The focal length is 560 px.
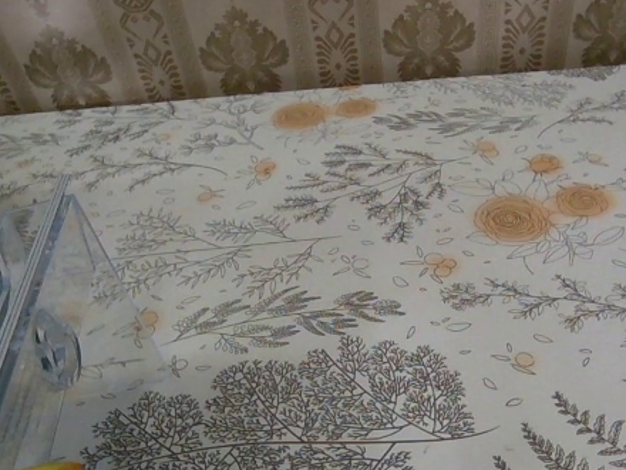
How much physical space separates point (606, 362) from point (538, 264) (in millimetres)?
62

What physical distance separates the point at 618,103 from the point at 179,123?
12.16 inches

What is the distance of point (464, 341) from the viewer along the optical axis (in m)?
0.233

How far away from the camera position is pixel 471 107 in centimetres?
38.5

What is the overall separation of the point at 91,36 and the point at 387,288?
0.320m

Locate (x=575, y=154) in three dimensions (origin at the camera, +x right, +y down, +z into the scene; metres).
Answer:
(0.159, -0.049, 0.326)

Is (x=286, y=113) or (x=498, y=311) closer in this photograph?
(x=498, y=311)

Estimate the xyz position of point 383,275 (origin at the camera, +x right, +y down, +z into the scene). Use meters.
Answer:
(0.035, 0.020, 0.272)

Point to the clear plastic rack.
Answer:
(53, 319)

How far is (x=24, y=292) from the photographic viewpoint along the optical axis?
0.143 metres

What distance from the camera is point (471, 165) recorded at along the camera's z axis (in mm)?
332

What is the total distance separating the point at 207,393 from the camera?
0.234 metres

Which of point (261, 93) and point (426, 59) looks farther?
point (261, 93)

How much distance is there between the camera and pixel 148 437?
222mm

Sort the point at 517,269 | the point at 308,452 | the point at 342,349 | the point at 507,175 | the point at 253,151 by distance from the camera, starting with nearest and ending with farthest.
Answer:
the point at 308,452 < the point at 342,349 < the point at 517,269 < the point at 507,175 < the point at 253,151

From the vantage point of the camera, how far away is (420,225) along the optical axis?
29.7 centimetres

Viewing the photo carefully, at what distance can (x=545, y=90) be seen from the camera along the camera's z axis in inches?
15.35

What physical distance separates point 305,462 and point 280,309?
8.0 centimetres
